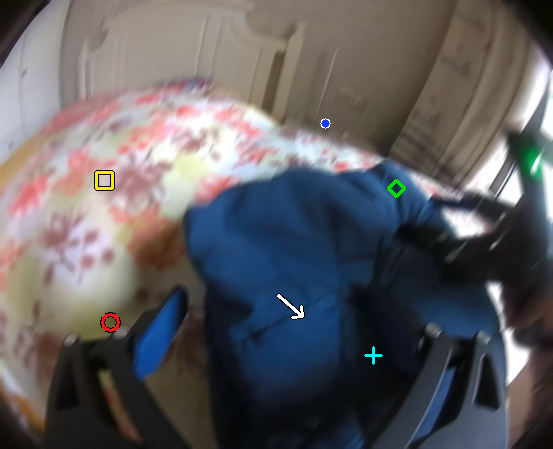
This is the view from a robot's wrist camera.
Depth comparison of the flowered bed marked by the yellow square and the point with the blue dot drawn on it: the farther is the point with the blue dot drawn on it.
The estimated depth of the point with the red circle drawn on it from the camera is 11 cm.
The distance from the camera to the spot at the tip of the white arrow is 10 cm.
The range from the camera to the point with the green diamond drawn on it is 20 cm.
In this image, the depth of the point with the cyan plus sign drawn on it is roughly 8 cm.
